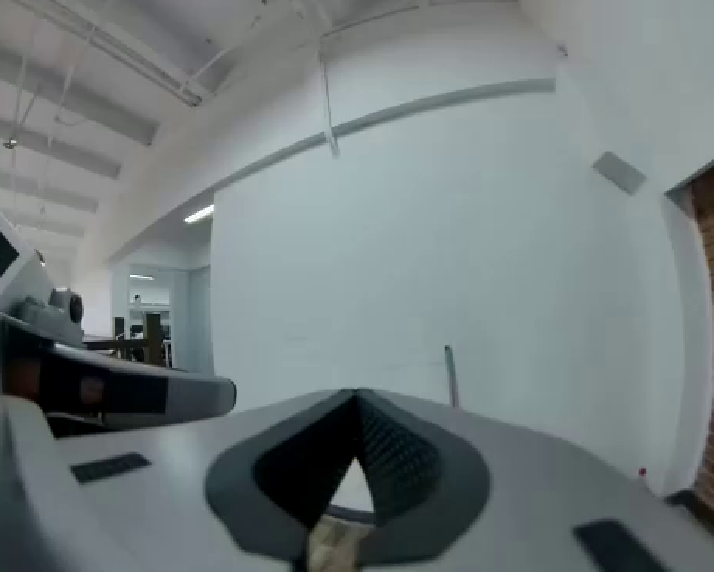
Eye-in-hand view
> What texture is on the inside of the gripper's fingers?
The dark inner surface has a fine grid of small bumps.
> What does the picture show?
A wide-angle view past a grey gripper toward a large white wall, with exposed ceiling beams and another room at the left.
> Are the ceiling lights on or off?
On
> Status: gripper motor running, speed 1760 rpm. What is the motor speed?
The motor speed is 1760 rpm.
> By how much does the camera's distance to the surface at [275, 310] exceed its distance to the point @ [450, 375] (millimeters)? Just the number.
330
